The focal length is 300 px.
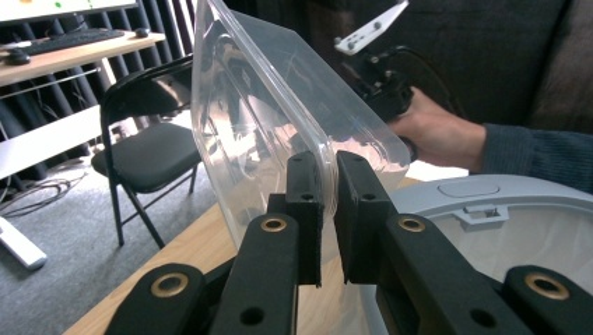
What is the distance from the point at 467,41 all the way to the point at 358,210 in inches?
51.23

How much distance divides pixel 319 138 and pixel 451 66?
1.299 meters

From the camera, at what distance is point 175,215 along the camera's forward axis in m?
1.439

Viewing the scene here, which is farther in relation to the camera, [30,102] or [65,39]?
[30,102]

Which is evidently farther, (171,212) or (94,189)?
(94,189)

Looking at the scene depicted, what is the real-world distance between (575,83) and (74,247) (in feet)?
6.670

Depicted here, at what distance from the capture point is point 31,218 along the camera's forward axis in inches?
59.23

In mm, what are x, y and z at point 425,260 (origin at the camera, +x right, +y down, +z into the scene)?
(26, 19, 61)

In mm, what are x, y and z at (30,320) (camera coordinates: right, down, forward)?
(-938, 542, 1067)

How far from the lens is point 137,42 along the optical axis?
130.5 centimetres

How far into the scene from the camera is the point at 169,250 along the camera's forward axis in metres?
0.508

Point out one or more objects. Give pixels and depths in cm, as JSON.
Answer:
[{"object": "keyboard", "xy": [66, 38], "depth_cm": 139.8}]

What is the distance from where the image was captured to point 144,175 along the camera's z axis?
98.5 centimetres

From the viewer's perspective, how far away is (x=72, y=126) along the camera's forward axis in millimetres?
1614

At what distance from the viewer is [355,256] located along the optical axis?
83 millimetres

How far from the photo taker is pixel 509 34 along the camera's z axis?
3.382 feet

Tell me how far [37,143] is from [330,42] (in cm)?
152.5
